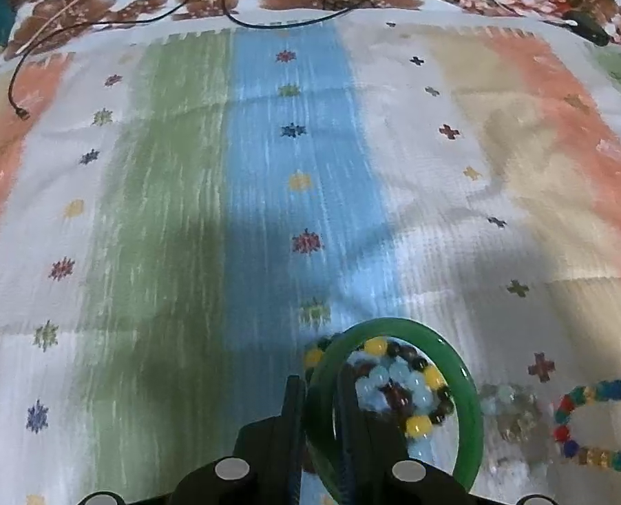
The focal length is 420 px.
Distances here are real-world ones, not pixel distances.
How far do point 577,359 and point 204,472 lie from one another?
0.858 ft

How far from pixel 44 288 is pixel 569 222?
41.5 cm

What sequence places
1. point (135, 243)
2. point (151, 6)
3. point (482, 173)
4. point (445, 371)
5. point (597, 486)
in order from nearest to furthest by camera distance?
point (445, 371), point (597, 486), point (135, 243), point (482, 173), point (151, 6)

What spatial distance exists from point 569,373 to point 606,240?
0.132 m

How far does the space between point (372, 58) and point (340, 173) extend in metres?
0.183

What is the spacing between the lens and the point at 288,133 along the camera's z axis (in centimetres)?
35.7

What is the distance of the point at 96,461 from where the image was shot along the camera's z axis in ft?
0.673

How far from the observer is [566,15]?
533 millimetres

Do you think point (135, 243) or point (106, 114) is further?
point (106, 114)

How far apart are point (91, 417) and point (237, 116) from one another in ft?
0.908

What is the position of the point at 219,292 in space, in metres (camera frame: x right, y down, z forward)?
(-0.060, 0.026, 0.274)

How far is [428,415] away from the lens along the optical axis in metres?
0.222

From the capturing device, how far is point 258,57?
425 millimetres

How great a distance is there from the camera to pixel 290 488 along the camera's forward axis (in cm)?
7.3

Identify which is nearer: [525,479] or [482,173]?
[525,479]

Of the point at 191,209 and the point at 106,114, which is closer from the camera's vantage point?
the point at 191,209

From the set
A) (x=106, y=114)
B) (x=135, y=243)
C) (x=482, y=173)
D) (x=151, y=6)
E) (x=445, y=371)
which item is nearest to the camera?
(x=445, y=371)

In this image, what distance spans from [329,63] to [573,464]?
42.0 cm

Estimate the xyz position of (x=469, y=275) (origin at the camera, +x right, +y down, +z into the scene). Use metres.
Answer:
(0.108, 0.015, 0.273)

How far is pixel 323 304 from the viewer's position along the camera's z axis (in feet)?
0.875

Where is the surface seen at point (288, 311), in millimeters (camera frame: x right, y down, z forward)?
(-14, 37, 265)

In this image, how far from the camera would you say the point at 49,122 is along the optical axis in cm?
38.0

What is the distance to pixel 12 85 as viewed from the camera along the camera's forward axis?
1.416 feet
